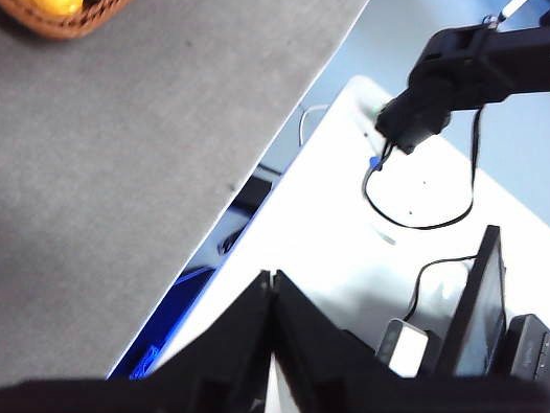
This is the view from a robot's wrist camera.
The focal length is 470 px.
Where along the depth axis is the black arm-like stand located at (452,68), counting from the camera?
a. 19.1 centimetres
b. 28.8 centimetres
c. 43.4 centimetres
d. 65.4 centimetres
c. 43.4 centimetres
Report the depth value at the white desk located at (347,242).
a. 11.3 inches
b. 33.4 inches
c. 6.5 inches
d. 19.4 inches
d. 19.4 inches
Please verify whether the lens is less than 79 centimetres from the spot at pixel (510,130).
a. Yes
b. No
b. No
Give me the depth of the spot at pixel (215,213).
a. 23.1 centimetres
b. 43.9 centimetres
b. 43.9 centimetres
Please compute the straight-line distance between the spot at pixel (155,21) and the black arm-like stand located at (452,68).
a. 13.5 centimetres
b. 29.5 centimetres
b. 29.5 centimetres
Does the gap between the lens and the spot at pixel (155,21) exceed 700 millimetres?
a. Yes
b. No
b. No
